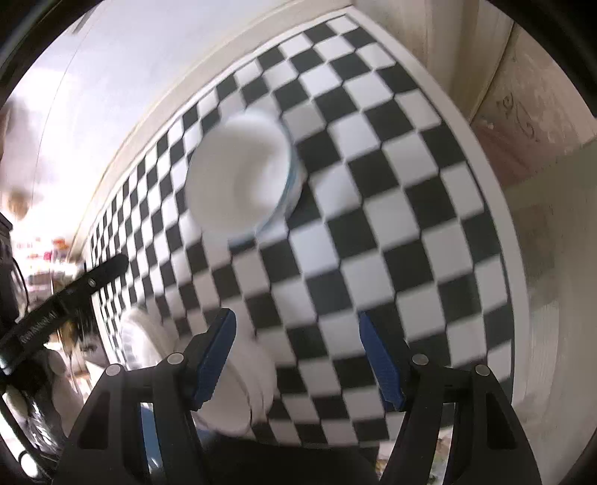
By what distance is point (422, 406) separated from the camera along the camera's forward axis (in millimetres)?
49

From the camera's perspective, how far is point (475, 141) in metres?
0.137

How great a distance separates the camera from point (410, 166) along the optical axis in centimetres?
16.7

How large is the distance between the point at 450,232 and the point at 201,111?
32.6 cm

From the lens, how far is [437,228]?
0.162 meters

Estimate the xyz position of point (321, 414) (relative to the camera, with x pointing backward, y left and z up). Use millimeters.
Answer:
(-212, -28, -183)

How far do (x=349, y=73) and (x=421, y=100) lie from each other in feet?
0.254

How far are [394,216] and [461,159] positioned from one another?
81mm

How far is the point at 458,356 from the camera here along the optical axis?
15.4 cm

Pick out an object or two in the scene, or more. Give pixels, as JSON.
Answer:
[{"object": "white bowl", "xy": [239, 392]}]

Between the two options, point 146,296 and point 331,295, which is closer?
point 331,295

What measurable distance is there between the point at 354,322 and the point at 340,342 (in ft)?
0.082

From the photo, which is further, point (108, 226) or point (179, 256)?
point (108, 226)

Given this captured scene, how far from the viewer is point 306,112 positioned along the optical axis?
0.657 ft

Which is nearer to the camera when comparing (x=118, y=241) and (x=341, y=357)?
(x=341, y=357)

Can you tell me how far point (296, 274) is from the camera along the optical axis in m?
0.214

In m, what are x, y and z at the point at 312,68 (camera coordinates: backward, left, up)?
(-0.193, -0.017, 0.200)

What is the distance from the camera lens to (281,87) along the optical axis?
208mm
